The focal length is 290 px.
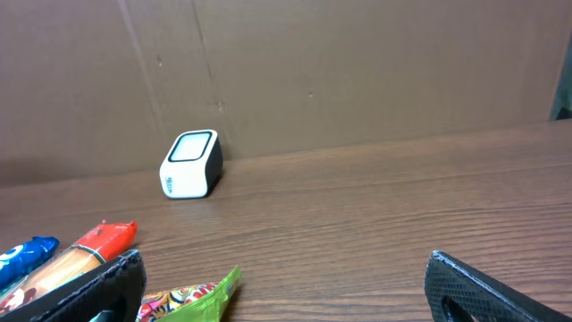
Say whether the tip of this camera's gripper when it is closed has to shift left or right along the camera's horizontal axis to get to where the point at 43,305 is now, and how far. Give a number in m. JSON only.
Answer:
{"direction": "left", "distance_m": 0.050}

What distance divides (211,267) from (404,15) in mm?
526

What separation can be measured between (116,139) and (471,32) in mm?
762

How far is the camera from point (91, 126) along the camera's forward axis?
65.4cm

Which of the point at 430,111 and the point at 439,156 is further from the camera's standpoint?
the point at 430,111

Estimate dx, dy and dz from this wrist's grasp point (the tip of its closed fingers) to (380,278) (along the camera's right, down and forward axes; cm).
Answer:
(10.2, 9.1, 21.0)

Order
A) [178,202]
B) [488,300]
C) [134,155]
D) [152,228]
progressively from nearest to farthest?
[488,300]
[152,228]
[178,202]
[134,155]

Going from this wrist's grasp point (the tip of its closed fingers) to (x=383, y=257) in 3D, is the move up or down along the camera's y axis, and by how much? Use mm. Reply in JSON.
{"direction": "down", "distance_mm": 76}

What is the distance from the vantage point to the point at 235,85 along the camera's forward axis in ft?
1.947

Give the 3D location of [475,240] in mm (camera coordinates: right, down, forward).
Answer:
(220, 92, 330)

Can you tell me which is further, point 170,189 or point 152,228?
point 170,189

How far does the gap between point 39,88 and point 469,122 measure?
0.917 metres

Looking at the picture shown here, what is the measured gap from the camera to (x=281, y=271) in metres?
0.337

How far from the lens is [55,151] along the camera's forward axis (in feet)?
2.259

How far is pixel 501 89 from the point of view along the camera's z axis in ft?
1.836

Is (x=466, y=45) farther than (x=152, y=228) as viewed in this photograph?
Yes

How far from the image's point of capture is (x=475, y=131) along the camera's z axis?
582mm

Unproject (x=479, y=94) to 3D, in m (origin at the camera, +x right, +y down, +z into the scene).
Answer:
(0.386, -0.128, 0.565)

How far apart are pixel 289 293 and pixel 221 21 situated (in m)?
0.485

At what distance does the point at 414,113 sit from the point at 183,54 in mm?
480

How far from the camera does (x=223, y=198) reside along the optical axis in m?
0.506

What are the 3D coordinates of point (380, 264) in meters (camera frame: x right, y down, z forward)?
(0.108, 0.116, 0.322)

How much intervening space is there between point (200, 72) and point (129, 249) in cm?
35.5

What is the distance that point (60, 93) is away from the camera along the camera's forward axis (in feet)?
2.058

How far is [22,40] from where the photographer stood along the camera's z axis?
0.587 m

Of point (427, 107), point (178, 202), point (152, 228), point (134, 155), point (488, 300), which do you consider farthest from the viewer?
point (134, 155)

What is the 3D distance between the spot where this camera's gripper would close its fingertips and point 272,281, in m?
0.252
